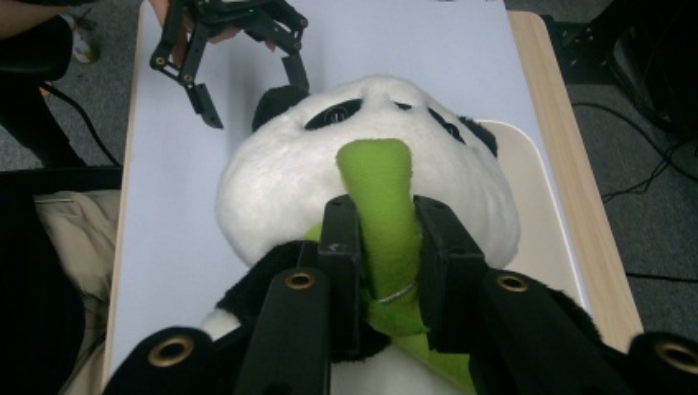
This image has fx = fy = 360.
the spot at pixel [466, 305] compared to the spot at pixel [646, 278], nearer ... the spot at pixel [466, 305]
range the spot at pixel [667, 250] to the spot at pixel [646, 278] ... 146 millimeters
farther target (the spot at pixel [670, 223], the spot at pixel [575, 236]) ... the spot at pixel [670, 223]
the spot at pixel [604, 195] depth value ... 1275 millimeters
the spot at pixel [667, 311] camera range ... 1166 millimeters
